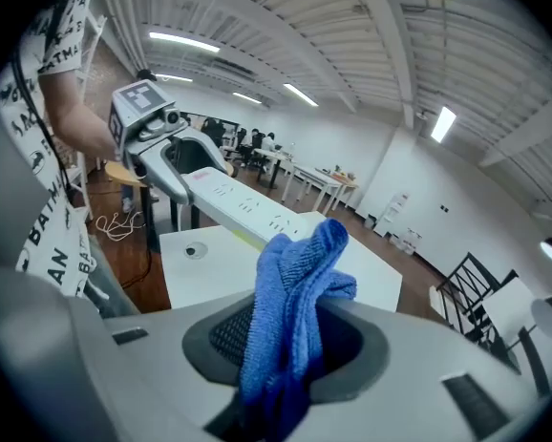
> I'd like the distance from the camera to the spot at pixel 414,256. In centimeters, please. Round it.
246 centimeters, roughly.
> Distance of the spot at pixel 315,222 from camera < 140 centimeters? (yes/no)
Yes.
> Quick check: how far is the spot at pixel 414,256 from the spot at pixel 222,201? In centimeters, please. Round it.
About 408 centimeters.
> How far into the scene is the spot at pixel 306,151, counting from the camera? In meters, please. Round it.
4.21 meters.
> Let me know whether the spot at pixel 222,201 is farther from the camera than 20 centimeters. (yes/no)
No.
